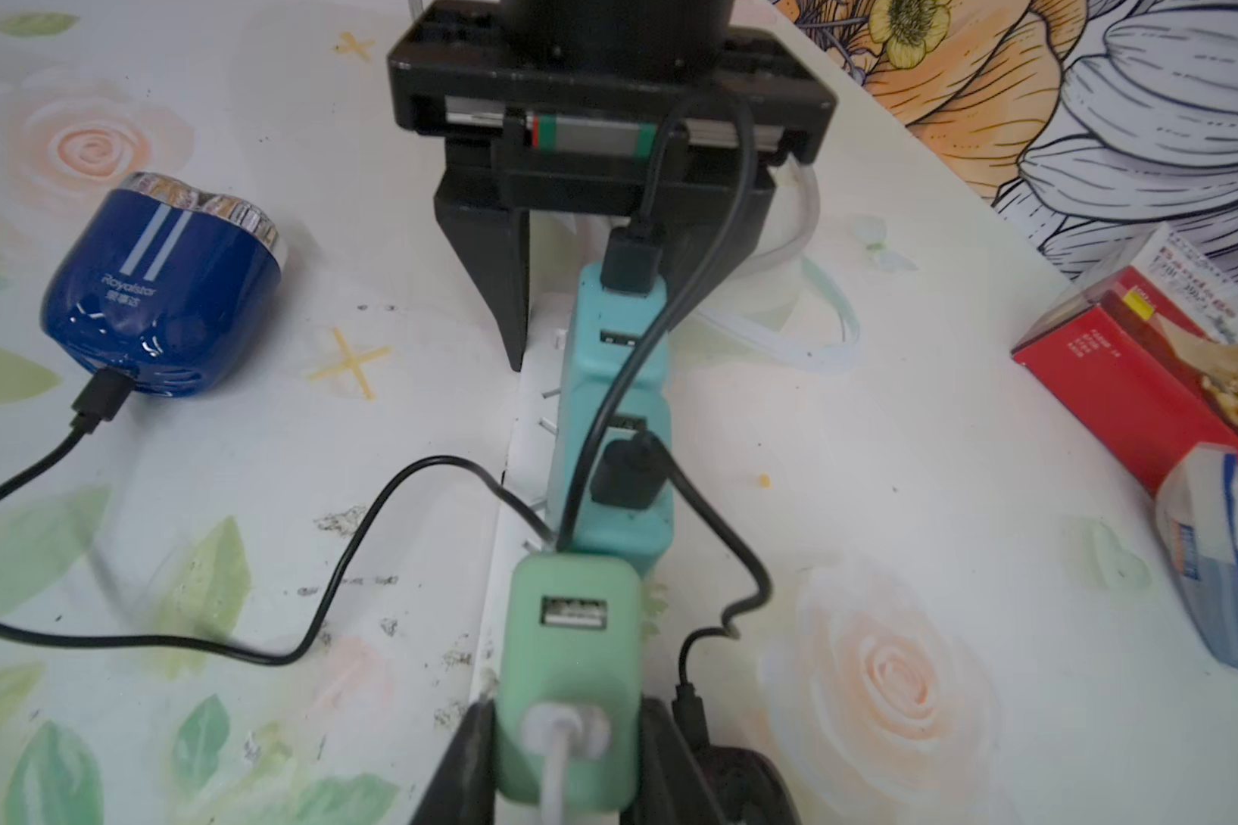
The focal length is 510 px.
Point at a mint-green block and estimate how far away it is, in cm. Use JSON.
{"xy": [559, 661], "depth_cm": 7.8}
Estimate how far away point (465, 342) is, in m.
0.208
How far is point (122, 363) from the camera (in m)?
0.155
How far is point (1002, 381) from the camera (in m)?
0.283
